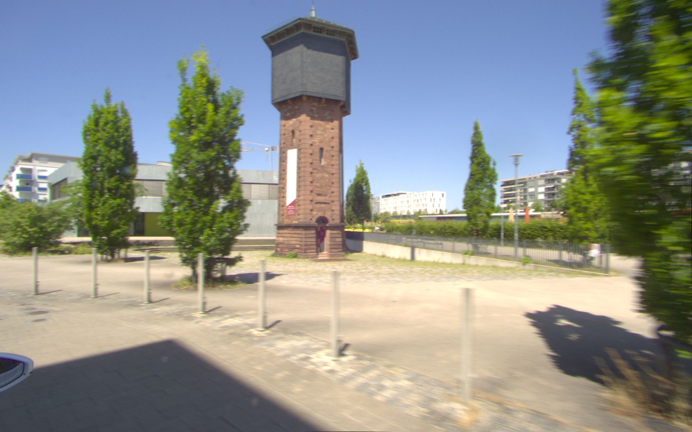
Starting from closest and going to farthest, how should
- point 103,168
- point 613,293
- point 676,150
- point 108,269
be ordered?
point 676,150
point 613,293
point 108,269
point 103,168

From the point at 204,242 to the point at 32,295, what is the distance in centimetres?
358

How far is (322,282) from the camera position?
961 cm

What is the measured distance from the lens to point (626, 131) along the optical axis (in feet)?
8.64

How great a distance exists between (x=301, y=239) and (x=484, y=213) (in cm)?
1392

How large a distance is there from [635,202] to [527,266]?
1259 centimetres

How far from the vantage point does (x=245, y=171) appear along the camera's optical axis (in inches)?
1789

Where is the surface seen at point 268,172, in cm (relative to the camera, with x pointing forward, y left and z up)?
(4620, 1013, 627)

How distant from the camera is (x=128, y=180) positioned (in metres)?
14.8

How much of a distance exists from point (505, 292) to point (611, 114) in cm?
626

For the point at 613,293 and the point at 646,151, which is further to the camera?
the point at 613,293

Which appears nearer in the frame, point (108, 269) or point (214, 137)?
point (214, 137)

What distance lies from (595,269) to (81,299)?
15433 mm

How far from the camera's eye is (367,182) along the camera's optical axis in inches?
1551

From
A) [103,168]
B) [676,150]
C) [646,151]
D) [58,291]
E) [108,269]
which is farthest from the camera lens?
[103,168]

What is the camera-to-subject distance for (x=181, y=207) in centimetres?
809

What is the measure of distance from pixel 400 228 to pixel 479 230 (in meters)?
44.9

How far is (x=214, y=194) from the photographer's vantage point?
28.7 feet

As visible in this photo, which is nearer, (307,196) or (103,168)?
(103,168)

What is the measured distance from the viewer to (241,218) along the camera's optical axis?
29.0 ft

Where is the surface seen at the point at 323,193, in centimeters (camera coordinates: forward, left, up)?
(2816, 185, 220)

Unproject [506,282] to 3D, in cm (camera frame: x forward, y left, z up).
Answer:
(986, -446, -161)

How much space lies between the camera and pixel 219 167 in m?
8.38
